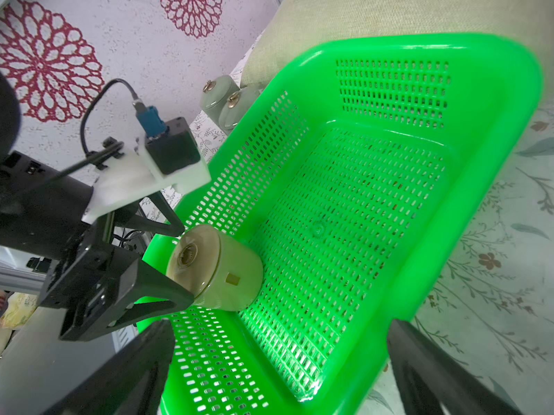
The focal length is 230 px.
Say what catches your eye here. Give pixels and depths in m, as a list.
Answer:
- tea canister [228, 280]: 0.248 m

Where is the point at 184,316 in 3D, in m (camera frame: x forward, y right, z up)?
(0.270, -0.106, -0.116)

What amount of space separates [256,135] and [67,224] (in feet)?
0.72

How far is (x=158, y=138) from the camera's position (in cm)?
16.0

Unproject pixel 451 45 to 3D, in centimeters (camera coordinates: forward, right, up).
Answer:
(20.1, 15.5, 13.4)

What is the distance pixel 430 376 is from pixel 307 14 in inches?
15.03

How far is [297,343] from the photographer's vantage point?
0.819ft

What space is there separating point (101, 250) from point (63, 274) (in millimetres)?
32

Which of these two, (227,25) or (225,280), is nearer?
(225,280)

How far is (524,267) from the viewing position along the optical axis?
185mm

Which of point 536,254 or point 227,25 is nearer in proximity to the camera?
point 536,254

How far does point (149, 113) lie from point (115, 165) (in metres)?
0.05

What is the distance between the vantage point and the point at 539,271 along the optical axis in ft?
0.59

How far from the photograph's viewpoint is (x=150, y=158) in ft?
0.54

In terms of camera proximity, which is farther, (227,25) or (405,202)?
(227,25)

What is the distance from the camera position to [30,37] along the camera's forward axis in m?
0.47

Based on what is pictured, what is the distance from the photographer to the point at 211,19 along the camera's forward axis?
0.64 m

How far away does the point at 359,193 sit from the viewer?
286mm
